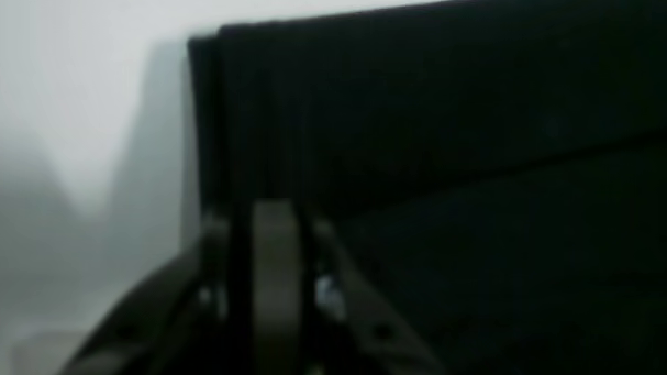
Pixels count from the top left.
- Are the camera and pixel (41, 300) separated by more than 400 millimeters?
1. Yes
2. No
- 2. No
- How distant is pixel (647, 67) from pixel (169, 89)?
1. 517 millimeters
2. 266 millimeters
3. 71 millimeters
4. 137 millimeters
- 4. 137 millimeters
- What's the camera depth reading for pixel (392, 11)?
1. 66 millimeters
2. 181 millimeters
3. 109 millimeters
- 2. 181 millimeters
